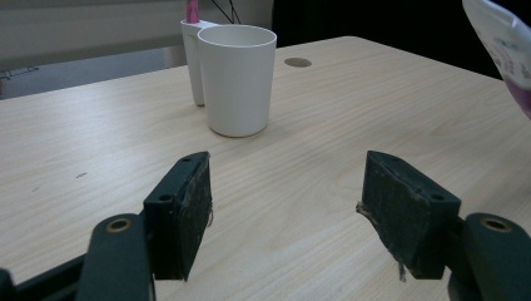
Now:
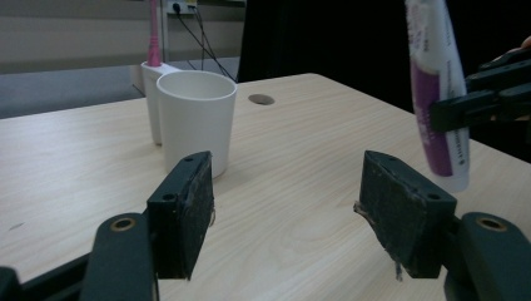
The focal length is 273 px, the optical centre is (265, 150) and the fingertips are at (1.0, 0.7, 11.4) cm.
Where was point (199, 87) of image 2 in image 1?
[239, 37]
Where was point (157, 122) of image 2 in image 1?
[198, 82]
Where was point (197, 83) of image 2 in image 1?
[236, 34]
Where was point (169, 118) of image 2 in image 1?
[212, 70]
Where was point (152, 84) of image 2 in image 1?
[191, 41]
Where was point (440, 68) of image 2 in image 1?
out of view
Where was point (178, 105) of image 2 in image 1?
[219, 54]
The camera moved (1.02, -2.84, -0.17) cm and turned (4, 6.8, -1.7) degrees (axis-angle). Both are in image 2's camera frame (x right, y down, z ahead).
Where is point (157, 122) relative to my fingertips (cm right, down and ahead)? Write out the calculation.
In image 1: (198, 82)
Lens distortion: small
Without the rotation = (198, 82) rotated by (-4, -6.8, 1.7) degrees = (166, 97)
Disparity in y = 97 - 122 = -25 px
Pixels from centre = 97 - 150 = -53 px
Depth = (focal length × move down - pixels from centre × move ahead) / disparity = (273 × (-2.84) - (-53) × (-0.17)) / (-25) = (-775.32 - 9.01) / (-25) = -784.33 / (-25) = 31.4 cm
Right of the camera = (x - centre x) × depth / focal length = (157 - 265) × 31.4 / 273 = -12.4 cm
Down from the camera = (y - centre y) × depth / focal length = (122 - 150) × 31.4 / 273 = -3.2 cm
Offset = (right, down, depth) - fingertips = (-12.4, -3.2, 31.4) - (1.0, 0.7, 11.4) = (-13.4, -3.9, 20.0) cm
Between the fingers? no
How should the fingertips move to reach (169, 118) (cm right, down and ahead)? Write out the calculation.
In image 1: (212, 70)
Lens distortion: small
Without the rotation = (212, 70) rotated by (-4, -6.8, 1.7) degrees = (181, 86)
Disparity in y = 86 - 118 = -32 px
Pixels from centre = 86 - 150 = -64 px
Depth = (focal length × move down - pixels from centre × move ahead) / disparity = (273 × (-2.84) - (-64) × (-0.17)) / (-32) = (-775.32 - 10.88) / (-32) = -786.2 / (-32) = 24.6 cm
Right of the camera = (x - centre x) × depth / focal length = (169 - 265) × 24.6 / 273 = -8.7 cm
Down from the camera = (y - centre y) × depth / focal length = (118 - 150) × 24.6 / 273 = -2.9 cm
Offset = (right, down, depth) - fingertips = (-8.7, -2.9, 24.6) - (1.0, 0.7, 11.4) = (-9.7, -3.6, 13.2) cm
Between the fingers? no
